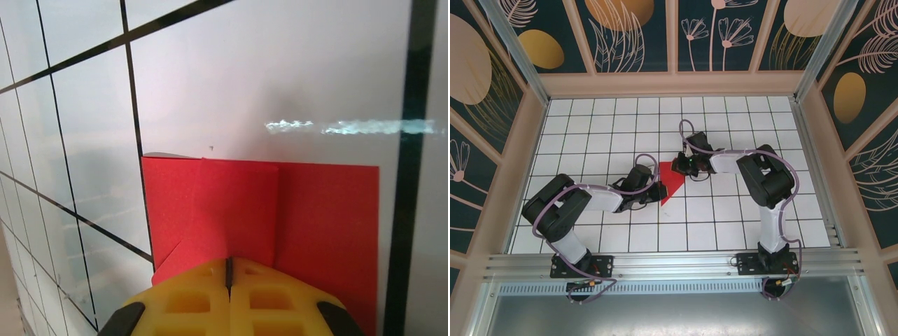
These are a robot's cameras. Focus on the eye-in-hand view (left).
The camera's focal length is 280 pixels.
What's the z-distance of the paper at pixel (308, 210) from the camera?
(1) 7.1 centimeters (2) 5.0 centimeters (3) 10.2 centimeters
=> (1)
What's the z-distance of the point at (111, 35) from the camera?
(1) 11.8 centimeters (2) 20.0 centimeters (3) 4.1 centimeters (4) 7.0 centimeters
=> (1)
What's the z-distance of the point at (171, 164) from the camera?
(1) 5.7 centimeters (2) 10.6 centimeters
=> (2)
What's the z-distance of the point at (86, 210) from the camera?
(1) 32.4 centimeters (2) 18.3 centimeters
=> (2)
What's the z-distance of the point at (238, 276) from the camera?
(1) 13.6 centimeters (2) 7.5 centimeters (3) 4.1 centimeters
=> (2)
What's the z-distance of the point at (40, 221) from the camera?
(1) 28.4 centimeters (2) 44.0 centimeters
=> (1)
